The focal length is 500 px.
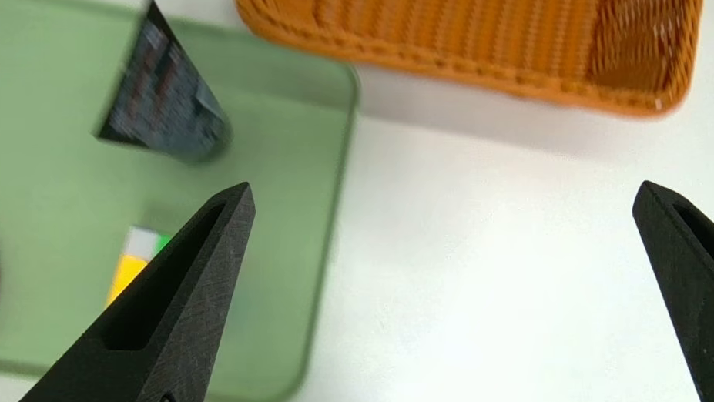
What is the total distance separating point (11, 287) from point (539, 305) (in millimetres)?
379

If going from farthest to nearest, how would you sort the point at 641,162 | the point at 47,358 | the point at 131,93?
the point at 641,162
the point at 47,358
the point at 131,93

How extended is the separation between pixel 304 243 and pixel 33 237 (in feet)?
0.618

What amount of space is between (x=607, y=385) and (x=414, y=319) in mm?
158

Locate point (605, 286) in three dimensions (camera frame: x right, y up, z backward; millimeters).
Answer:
(196, -67, -375)

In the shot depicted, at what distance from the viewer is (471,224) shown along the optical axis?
1.244ft

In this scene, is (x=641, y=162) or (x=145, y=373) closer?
(x=145, y=373)

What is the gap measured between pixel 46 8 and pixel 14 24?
0.083 ft

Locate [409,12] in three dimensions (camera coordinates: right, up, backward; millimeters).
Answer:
(42, 147, -395)

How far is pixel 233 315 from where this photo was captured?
0.365 m

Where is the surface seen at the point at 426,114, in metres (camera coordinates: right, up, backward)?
(0.055, 0.067, -0.391)

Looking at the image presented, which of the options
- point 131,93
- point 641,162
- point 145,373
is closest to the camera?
point 145,373

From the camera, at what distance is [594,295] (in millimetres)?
374

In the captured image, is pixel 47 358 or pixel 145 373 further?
pixel 47 358

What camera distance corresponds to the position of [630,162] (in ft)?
1.282

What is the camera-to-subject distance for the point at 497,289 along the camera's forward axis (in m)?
0.372

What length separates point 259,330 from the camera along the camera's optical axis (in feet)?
1.192

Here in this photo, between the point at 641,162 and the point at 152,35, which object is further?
the point at 641,162

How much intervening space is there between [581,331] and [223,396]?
0.270m

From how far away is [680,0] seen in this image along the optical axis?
1.044 feet

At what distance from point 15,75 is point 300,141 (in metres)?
0.209

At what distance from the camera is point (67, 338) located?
35.9 centimetres

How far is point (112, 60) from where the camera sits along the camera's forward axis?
388mm
